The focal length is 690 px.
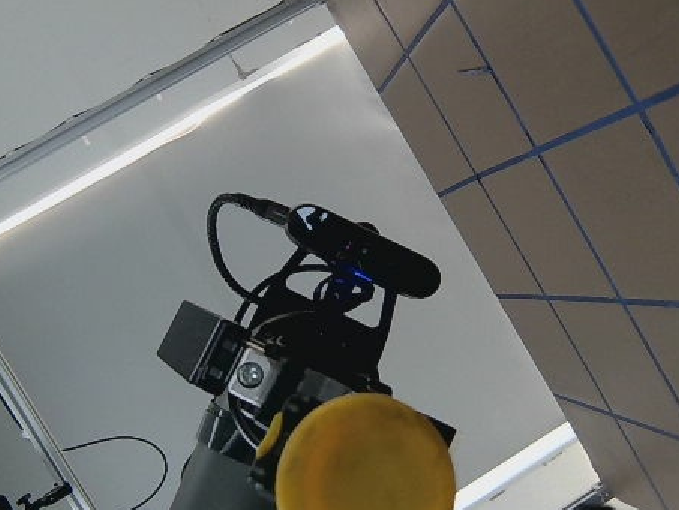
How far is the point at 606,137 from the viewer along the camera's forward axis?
80.0cm

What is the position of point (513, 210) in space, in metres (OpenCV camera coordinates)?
(0.283, -0.072, 1.143)

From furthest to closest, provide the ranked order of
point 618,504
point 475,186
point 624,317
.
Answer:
point 618,504 > point 475,186 > point 624,317

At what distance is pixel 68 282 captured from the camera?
2241 millimetres

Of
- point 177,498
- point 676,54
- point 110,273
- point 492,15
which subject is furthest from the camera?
point 110,273

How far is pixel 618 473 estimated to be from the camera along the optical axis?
53.77 inches

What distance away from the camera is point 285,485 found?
15.5 centimetres

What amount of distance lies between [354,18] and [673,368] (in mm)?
826

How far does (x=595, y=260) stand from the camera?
981 millimetres

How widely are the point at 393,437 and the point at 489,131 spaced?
0.961 m

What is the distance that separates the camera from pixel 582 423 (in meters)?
1.400

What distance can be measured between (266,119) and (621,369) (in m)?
1.531

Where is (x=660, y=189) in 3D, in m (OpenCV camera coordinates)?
(0.346, -0.070, 0.763)

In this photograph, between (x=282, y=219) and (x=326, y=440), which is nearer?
(x=326, y=440)

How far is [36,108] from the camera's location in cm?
234.8

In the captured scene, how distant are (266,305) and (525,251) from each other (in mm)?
895

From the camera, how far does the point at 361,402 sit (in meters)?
0.156

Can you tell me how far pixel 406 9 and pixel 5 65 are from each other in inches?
69.74

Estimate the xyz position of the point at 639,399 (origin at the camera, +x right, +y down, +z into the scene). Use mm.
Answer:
(469, 227, 1097)

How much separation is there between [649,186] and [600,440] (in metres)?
0.753

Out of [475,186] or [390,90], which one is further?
[390,90]

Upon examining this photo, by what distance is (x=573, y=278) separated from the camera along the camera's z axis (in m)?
1.077

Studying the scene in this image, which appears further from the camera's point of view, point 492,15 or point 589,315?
point 589,315
